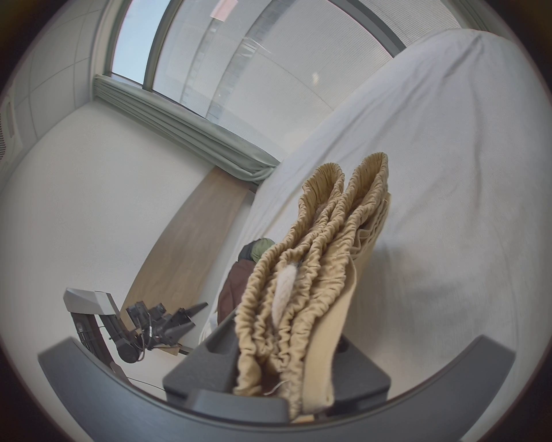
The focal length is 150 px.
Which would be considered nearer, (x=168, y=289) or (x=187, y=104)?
(x=168, y=289)

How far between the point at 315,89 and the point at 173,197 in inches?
52.47

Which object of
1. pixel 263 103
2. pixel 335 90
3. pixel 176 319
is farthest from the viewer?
pixel 263 103

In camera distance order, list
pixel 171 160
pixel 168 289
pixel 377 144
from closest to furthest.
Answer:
pixel 377 144 → pixel 168 289 → pixel 171 160

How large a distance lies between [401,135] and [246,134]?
126.0cm

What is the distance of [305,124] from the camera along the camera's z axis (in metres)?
1.062

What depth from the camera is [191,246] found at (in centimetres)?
89.7

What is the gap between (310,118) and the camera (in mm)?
1016

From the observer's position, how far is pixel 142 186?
88.8 centimetres

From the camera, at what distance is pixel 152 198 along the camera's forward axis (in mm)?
908

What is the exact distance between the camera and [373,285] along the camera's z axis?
0.191 m

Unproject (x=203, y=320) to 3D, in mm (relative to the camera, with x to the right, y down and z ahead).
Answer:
(-422, 580, 723)

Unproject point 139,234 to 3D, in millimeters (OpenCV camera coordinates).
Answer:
(-892, 90, 759)

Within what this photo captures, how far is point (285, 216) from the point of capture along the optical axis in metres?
0.583

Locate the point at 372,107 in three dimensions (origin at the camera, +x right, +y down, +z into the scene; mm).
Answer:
(369, -435, 420)

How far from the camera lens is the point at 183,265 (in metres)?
0.818

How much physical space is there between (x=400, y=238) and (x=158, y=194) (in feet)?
4.396

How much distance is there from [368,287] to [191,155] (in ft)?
5.285

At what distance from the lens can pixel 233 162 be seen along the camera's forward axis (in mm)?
1235

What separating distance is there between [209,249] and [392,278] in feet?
3.291

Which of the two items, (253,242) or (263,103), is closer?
(253,242)

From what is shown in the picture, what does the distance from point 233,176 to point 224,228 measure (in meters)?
0.555

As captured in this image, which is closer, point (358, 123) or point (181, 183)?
point (358, 123)
